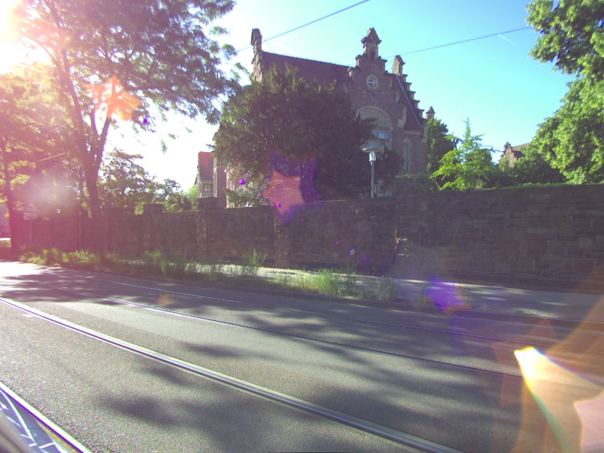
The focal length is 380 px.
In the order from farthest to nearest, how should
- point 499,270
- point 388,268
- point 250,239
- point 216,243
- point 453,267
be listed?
1. point 216,243
2. point 250,239
3. point 388,268
4. point 453,267
5. point 499,270

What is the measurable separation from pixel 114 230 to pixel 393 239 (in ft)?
58.1

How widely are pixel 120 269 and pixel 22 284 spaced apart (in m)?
2.95

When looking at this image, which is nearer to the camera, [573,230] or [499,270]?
[573,230]

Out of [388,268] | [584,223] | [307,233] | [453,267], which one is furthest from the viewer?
[307,233]

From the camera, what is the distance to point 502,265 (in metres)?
8.82

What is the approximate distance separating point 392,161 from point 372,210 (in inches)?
352

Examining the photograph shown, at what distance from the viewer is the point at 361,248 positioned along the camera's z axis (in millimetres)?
11373

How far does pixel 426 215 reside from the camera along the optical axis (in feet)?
33.1

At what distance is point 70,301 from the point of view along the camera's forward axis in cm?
870

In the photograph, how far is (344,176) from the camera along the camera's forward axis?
18.3 metres

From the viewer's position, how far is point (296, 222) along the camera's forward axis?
13.1 metres

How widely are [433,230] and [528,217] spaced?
2.27 m

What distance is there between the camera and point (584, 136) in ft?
45.5

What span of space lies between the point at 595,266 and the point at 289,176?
15.3m

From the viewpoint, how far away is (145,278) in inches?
492

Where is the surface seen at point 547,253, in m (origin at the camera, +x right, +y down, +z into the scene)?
(5.48, 0.58, 8.23)

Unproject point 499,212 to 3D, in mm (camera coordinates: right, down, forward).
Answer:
(4753, -333, 8894)

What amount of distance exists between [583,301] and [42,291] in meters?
12.8

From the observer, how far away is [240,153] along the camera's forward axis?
66.7ft

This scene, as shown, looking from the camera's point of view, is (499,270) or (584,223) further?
(499,270)

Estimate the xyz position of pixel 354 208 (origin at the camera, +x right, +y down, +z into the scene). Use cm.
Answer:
(163, -54, 1155)

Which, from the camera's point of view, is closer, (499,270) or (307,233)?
(499,270)
